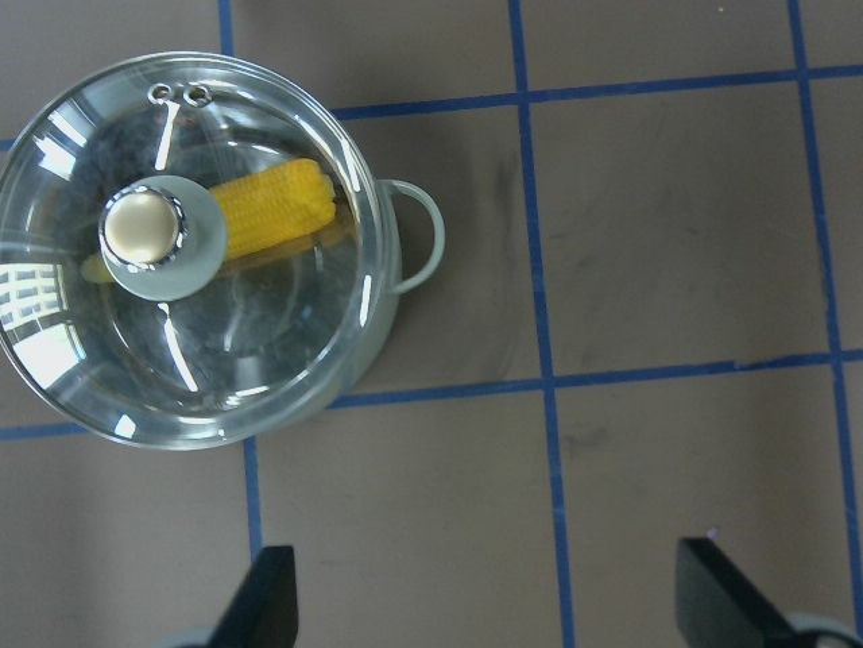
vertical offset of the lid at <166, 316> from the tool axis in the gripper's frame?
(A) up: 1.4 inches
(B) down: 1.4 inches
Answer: (A)
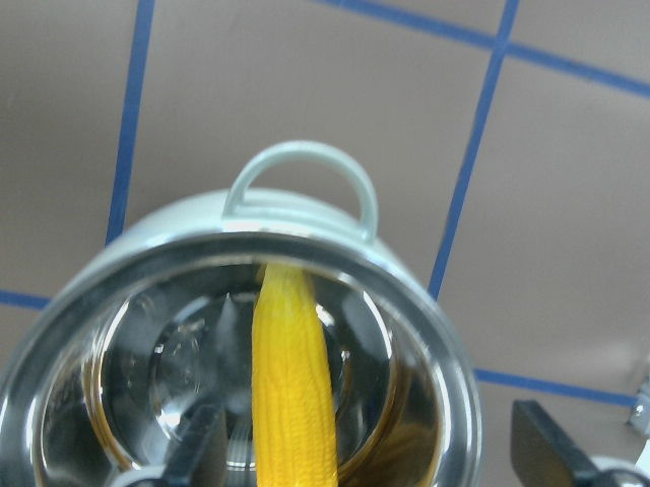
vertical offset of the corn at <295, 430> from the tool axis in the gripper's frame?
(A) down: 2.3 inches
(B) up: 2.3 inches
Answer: (A)
